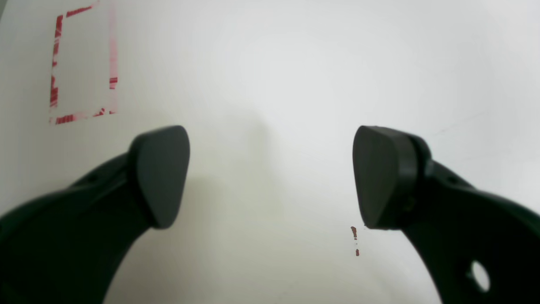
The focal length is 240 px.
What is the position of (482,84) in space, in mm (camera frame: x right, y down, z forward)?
(186, -59, 203)

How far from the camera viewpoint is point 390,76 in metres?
0.222

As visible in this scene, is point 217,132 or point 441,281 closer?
point 441,281

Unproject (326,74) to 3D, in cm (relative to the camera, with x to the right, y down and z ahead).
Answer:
(5.6, -7.6, 23.4)

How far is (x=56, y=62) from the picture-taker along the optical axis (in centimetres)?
30.1

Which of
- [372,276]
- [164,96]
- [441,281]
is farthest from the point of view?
[164,96]

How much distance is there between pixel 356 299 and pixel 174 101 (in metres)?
0.251

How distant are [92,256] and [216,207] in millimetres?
161

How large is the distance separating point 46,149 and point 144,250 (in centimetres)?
16.8

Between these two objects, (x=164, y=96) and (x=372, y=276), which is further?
(x=164, y=96)

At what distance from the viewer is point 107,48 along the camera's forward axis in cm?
29.3

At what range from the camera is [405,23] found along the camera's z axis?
23.1 cm

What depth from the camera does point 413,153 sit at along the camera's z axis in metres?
0.069

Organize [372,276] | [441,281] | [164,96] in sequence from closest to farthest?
[441,281]
[372,276]
[164,96]

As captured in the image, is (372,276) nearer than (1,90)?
Yes

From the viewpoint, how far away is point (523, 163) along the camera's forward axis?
0.597 ft

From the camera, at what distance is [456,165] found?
0.193 m

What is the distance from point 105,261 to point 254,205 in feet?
0.504

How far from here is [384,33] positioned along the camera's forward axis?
0.762 ft

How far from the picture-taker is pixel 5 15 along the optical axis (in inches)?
13.71

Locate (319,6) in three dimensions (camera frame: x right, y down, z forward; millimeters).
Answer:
(52, -153, 253)

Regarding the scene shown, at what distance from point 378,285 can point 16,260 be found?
208 millimetres

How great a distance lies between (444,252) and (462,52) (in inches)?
9.02
